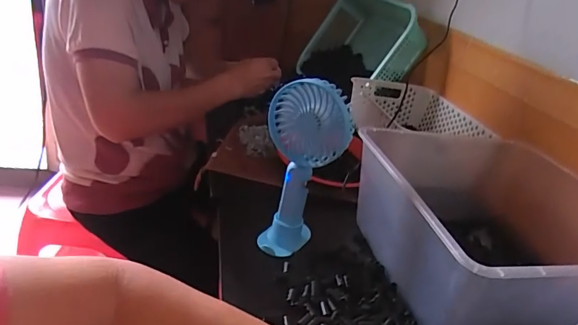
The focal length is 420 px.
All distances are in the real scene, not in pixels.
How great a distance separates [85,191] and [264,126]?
39.3 centimetres

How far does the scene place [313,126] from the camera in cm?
49.1

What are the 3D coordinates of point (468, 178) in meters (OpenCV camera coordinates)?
(0.319, 0.028, 0.730)

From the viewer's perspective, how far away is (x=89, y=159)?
861 millimetres

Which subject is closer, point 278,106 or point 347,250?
point 278,106

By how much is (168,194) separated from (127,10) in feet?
1.206

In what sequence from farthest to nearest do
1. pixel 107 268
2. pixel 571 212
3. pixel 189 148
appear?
1. pixel 189 148
2. pixel 571 212
3. pixel 107 268

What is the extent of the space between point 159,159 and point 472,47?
702mm

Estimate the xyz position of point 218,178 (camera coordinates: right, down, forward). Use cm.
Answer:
(-11.6, 2.7, 69.0)

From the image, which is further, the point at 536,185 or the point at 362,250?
the point at 536,185

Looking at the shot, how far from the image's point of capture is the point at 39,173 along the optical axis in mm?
1654

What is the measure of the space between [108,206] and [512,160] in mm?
777

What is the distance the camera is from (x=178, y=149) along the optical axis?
92.6 centimetres

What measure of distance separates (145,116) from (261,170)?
22.6cm

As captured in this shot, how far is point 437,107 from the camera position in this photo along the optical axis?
0.959 meters

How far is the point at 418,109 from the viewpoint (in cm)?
99.3

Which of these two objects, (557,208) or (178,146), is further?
(178,146)

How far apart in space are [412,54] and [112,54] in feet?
2.170

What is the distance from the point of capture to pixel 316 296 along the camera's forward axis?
0.468 meters

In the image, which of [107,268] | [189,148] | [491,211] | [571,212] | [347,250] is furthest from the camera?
[189,148]

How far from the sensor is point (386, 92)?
3.308 ft

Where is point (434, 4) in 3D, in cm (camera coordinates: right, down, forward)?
(47.2, -51.3, 134.0)

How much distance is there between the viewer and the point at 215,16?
3.611 ft
